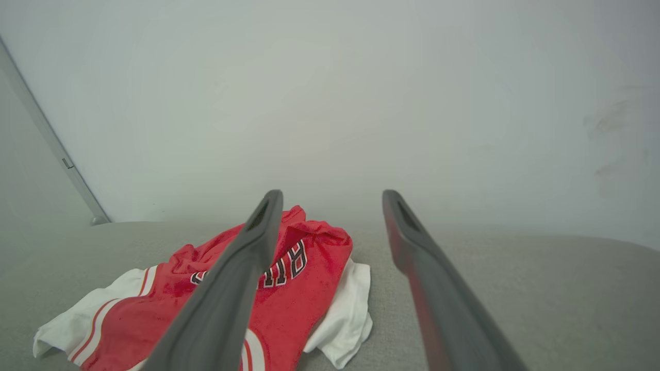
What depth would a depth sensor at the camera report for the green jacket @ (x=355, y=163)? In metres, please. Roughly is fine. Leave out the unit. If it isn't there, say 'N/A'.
N/A

How distant is the garment @ (x=292, y=301) from point (x=103, y=216)? In metres, please. Roughly is fine. Leave out the unit. If it isn't there, say 'N/A'.
0.98

